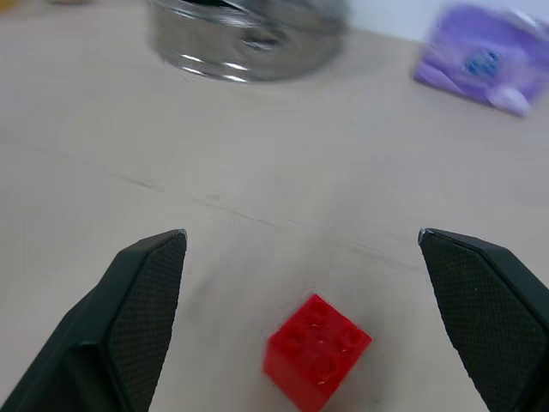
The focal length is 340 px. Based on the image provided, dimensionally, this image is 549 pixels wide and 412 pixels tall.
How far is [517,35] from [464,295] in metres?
0.39

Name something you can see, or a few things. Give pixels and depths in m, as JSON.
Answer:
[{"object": "red cube", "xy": [318, 350], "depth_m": 0.125}]

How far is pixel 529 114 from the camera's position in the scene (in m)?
0.34

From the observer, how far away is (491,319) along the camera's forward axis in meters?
0.07

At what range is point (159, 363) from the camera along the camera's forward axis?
0.08 m

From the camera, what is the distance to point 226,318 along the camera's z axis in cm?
16.2

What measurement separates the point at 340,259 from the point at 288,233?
1.41 inches

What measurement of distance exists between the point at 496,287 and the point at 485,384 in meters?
0.02

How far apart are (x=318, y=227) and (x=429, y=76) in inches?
11.02

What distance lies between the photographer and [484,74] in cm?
37.1

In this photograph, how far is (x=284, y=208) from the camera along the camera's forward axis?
0.23 metres

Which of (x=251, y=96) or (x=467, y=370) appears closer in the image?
(x=467, y=370)

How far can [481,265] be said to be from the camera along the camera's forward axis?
0.242 ft

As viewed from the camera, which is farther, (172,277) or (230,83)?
(230,83)

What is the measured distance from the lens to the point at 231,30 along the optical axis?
13.48 inches

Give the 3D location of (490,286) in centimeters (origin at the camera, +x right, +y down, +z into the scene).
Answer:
(4.6, 1.7, 7.1)

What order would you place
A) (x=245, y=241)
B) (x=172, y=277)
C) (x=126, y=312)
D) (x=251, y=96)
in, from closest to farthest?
(x=126, y=312) < (x=172, y=277) < (x=245, y=241) < (x=251, y=96)

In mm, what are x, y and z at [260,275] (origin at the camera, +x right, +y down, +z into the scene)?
(-5, 38, 187)
